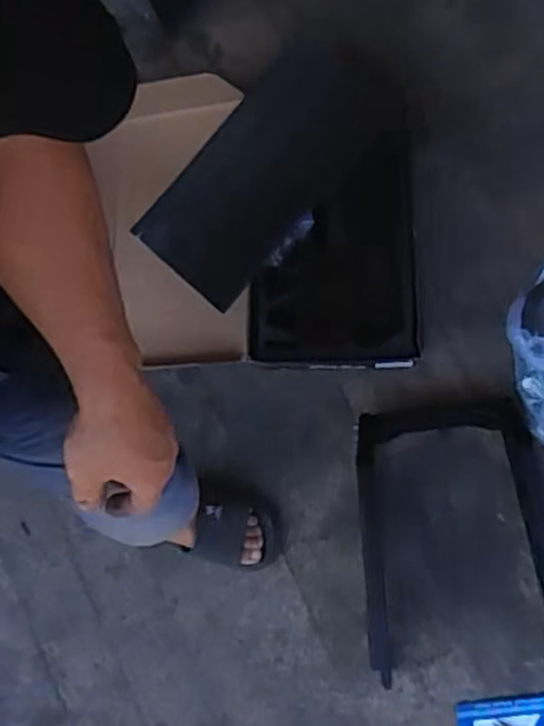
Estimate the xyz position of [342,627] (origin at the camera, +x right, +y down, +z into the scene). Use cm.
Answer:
(11.3, 40.3, 115.6)

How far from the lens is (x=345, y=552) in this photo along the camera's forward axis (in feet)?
3.806

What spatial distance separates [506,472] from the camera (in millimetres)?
1161

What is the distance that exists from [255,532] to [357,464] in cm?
19.1

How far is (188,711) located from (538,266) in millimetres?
878

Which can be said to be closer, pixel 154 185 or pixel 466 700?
pixel 466 700

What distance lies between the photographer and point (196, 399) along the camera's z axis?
3.994 feet

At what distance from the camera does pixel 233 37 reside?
1.258 m

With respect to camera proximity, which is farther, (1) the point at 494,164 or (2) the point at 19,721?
(1) the point at 494,164

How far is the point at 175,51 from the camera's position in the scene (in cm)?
129.4

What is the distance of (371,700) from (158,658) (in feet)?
1.078

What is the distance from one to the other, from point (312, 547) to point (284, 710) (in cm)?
23.8

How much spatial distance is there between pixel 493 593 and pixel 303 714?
33.9cm

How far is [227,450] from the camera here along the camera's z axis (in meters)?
1.200

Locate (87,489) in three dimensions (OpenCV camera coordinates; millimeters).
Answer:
(-125, 86, 539)

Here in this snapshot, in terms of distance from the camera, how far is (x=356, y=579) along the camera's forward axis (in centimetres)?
115.6

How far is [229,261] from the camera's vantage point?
1.187 metres

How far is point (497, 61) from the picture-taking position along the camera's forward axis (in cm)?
131.2

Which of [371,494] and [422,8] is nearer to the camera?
[371,494]

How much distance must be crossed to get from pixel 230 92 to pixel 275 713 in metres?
0.968

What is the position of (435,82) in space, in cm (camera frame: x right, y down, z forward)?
(31.7, -54.5, 134.9)
